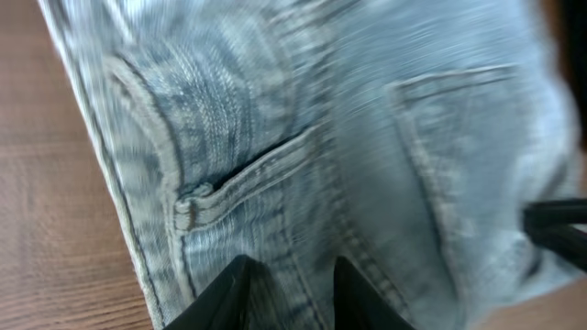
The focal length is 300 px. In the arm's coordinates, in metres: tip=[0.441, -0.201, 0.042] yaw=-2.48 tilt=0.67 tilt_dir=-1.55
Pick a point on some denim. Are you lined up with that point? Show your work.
Denim: at (321, 129)
Spot straight below the gripper: (252, 246)
Error right in the picture ≈ 0.034 m
Error up in the picture ≈ 0.055 m
Picture right, in the arm's axes = (cos(yaw), sin(yaw)) = (cos(-2.48), sin(-2.48)) = (-0.789, -0.614)
Picture up, in the arm's axes = (-sin(yaw), cos(yaw)) = (0.614, -0.789)
Move = error right · picture right + error up · picture up = 0.034 · (-0.789, -0.614) + 0.055 · (0.614, -0.789) = (0.007, -0.064) m
Target = tip + move = (0.441, -0.201) + (0.007, -0.064) = (0.448, -0.265) m
Length of the move = √(0.007² + (-0.064)²) = 0.064 m
Lined up (within 0.02 m)? 0.064 ≥ 0.02, so no
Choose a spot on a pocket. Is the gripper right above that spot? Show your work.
Pocket: at (206, 204)
Spot straight below the gripper: (252, 246)
Error right in the picture ≈ -0.021 m
Error up in the picture ≈ 0.019 m
Picture right, in the arm's axes = (cos(yaw), sin(yaw)) = (cos(-2.48), sin(-2.48)) = (-0.789, -0.614)
Picture up, in the arm's axes = (-sin(yaw), cos(yaw)) = (0.614, -0.789)
Move = error right · picture right + error up · picture up = -0.021 · (-0.789, -0.614) + 0.019 · (0.614, -0.789) = (0.028, -0.002) m
Target = tip + move = (0.441, -0.201) + (0.028, -0.002) = (0.469, -0.203) m
Length of the move = √(0.028² + (-0.002)²) = 0.028 m
Lined up (within 0.02 m)? 0.028 ≥ 0.02, so no
